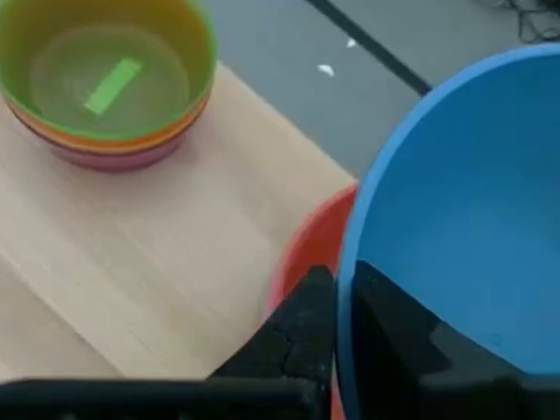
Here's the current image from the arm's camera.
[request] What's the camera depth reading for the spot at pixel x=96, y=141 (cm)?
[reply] 23.7
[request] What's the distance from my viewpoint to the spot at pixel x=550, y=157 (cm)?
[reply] 14.2
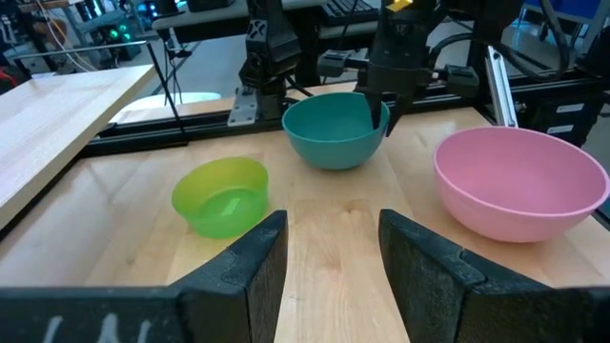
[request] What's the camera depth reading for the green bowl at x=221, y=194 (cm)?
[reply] 42.7
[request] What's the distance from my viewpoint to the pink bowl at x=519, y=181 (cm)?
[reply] 35.9
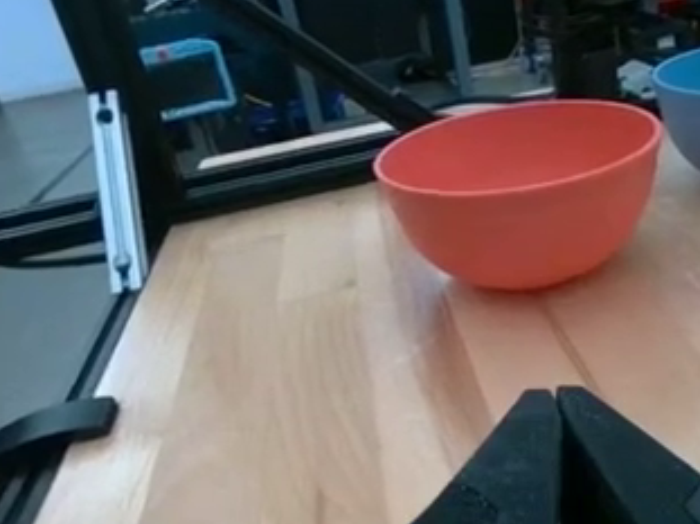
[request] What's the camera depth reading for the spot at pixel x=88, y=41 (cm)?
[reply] 53.3
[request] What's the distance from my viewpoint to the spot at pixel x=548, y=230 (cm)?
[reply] 32.6
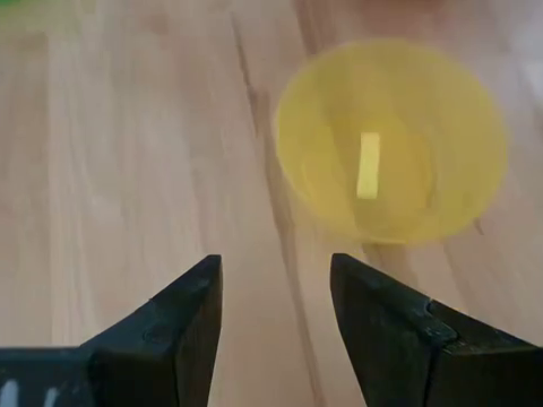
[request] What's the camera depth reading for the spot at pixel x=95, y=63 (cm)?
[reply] 25.3
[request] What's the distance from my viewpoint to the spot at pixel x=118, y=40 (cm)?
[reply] 25.9
